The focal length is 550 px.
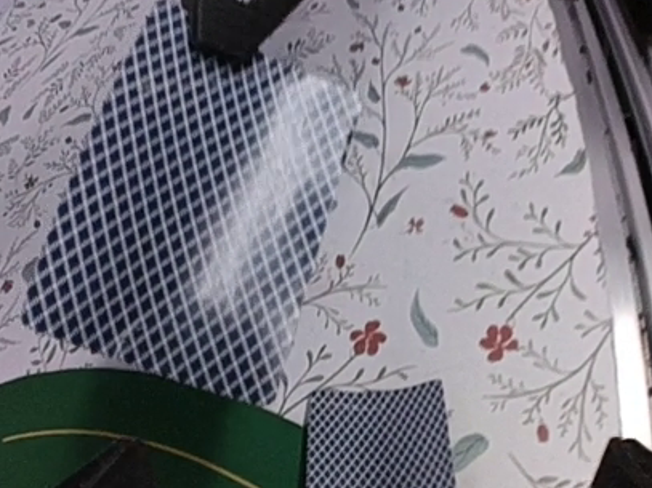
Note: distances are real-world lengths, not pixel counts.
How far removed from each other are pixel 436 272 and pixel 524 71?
168mm

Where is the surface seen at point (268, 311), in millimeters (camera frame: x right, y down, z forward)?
(-12, 14, 116)

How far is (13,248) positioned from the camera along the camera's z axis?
14.15 inches

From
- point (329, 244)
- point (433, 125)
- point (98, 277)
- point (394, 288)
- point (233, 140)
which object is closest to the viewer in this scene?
point (98, 277)

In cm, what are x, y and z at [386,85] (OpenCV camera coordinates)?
(4.1, -10.8, 36.1)

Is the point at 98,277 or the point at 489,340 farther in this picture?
the point at 489,340

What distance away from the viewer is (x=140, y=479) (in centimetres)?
9.5

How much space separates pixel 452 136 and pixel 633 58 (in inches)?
6.00

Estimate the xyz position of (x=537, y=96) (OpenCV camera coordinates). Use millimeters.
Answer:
(137, -95, 327)

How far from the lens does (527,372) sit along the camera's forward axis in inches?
9.29

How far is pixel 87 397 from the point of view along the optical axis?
278 mm

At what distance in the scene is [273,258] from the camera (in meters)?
0.12

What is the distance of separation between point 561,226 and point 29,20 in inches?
25.86

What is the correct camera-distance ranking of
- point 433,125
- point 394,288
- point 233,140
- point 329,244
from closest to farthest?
point 233,140 → point 394,288 → point 329,244 → point 433,125

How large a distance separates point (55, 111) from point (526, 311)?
0.42 meters

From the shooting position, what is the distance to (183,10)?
129mm

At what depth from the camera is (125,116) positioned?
0.372ft

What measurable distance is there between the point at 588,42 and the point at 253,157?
1.132 feet

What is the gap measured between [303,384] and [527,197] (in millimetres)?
156

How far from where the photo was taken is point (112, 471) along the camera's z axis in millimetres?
85

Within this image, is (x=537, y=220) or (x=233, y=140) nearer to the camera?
(x=233, y=140)

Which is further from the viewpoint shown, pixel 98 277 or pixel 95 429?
pixel 95 429

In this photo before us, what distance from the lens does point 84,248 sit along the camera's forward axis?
10.3cm
